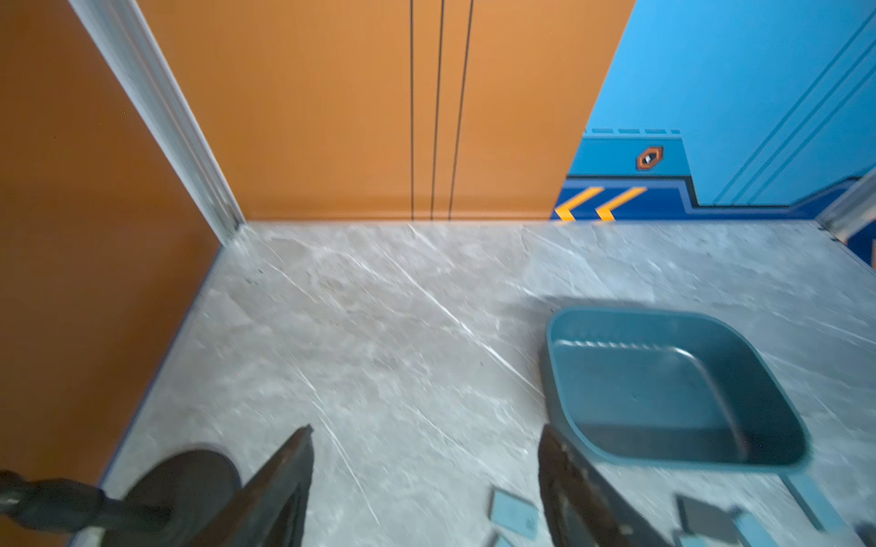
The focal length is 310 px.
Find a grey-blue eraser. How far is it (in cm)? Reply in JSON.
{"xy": [512, 513], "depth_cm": 30.5}
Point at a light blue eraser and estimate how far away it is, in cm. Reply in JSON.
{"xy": [753, 530], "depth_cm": 29.6}
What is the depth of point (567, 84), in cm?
44.3
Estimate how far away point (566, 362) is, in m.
0.40
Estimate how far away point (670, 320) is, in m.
0.39
